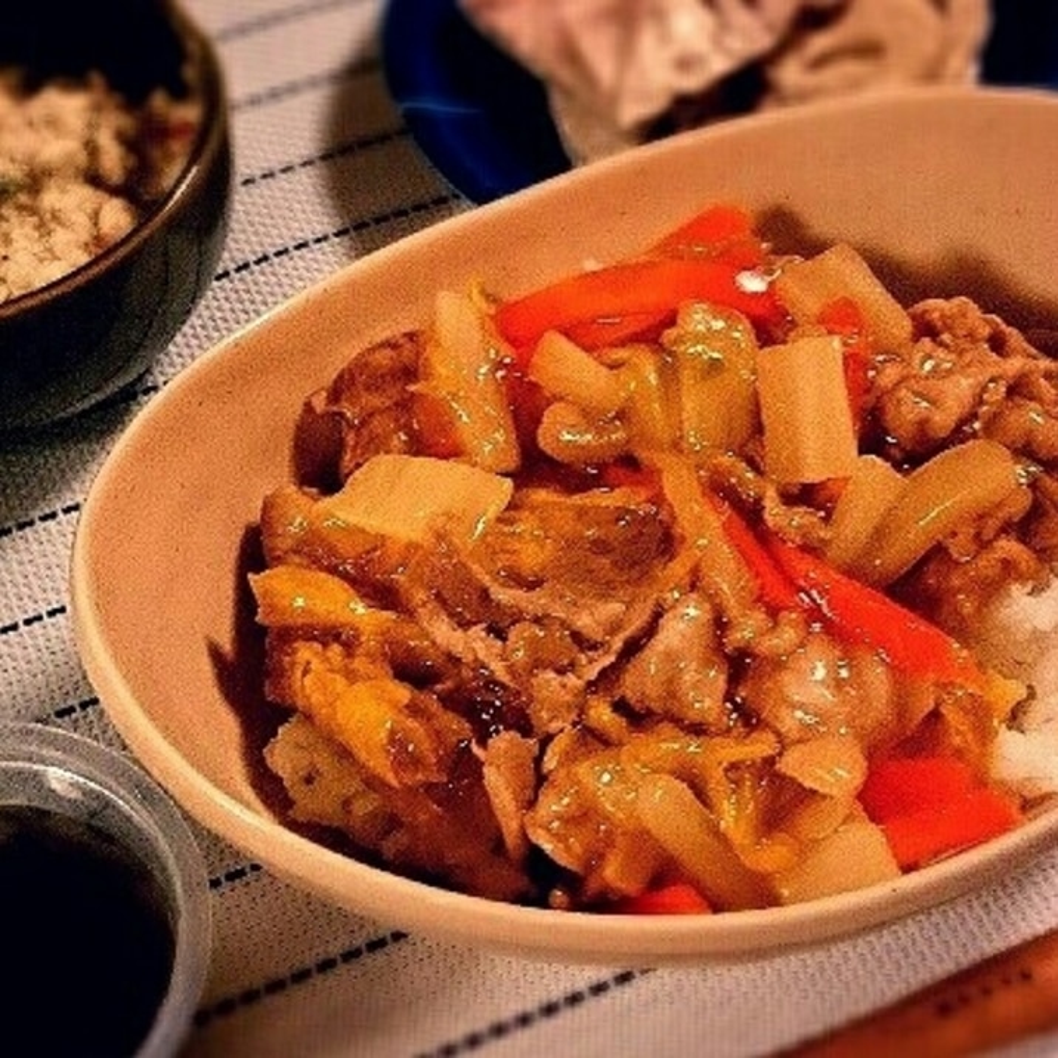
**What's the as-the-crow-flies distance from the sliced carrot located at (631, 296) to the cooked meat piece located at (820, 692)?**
Approximately 3.6 inches.

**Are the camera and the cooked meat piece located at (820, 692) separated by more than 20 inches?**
No.

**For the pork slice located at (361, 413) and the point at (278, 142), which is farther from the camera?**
The point at (278, 142).

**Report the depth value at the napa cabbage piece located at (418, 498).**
Approximately 17.4 inches.

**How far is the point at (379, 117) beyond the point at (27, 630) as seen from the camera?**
Approximately 3.5 inches.

